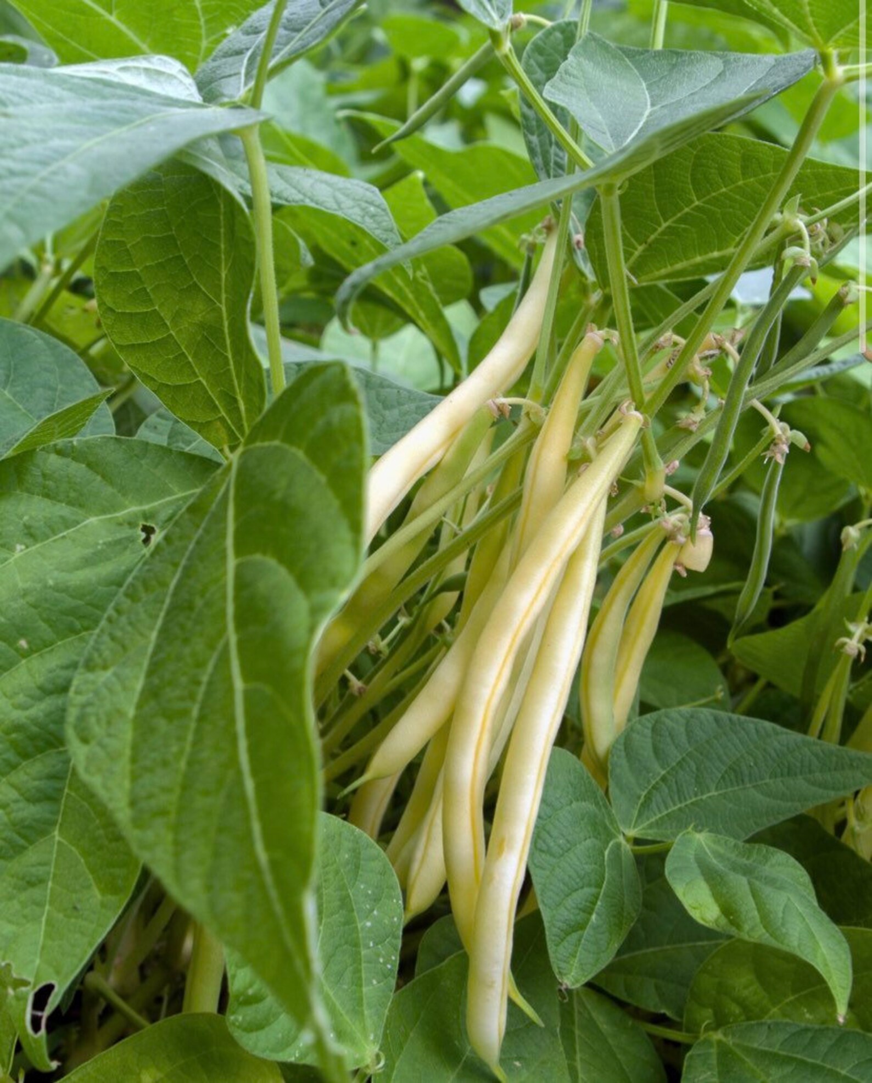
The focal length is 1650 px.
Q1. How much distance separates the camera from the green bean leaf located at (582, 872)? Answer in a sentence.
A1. Relative to the camera, the green bean leaf located at (582, 872) sits at a depth of 409 millimetres.

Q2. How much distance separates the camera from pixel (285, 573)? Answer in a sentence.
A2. Relative to the camera, pixel (285, 573) sits at a depth of 304 millimetres.

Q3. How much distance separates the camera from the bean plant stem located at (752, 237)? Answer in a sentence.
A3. Relative to the camera, the bean plant stem located at (752, 237) sits at a depth of 369 millimetres.

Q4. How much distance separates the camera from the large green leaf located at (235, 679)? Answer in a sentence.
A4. Relative to the camera, the large green leaf located at (235, 679) sits at a depth of 302 millimetres.

